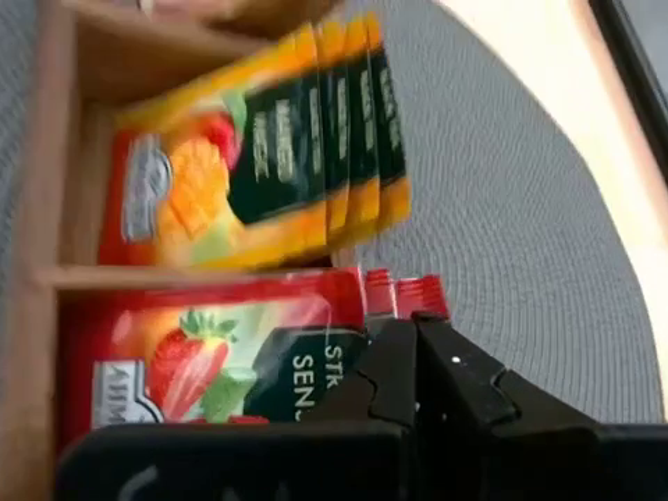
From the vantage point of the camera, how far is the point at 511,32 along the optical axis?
0.315 m

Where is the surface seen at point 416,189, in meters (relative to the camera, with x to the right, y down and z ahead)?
(0.039, -0.029, 0.214)

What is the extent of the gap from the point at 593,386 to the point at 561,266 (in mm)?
64

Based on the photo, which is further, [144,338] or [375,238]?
[375,238]

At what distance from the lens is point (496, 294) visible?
0.211 m

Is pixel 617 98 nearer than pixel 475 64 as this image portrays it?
No

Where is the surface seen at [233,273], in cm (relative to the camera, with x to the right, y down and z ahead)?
(-2.4, 0.6, 11.4)

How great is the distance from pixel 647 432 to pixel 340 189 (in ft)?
0.296

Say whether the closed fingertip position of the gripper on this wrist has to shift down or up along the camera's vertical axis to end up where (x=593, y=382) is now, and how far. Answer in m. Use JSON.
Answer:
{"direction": "down", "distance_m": 0.046}

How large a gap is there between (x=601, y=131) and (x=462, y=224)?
18.1cm

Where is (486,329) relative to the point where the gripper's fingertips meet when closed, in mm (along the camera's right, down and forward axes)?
(49, 16, 92)

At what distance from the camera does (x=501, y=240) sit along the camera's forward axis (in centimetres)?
22.7

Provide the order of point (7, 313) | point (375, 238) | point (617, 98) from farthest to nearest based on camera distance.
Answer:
point (617, 98)
point (375, 238)
point (7, 313)

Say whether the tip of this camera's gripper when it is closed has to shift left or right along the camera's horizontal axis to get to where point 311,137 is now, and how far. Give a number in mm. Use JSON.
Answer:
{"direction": "left", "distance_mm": 26}

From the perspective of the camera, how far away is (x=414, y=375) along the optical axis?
0.245ft

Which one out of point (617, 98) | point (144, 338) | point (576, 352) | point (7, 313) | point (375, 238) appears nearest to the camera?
point (144, 338)

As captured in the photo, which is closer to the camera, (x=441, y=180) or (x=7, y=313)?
(x=7, y=313)

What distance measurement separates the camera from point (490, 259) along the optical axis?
21.9 cm

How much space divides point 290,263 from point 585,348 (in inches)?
7.11

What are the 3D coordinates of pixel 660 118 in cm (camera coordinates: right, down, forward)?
(25.7, -10.4, 33.8)

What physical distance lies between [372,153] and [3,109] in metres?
0.121

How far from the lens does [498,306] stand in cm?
20.8

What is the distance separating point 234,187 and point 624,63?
0.390m

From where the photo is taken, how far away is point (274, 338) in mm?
108

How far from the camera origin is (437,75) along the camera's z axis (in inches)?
10.14

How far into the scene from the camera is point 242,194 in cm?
12.3

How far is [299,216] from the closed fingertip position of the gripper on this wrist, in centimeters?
4.1
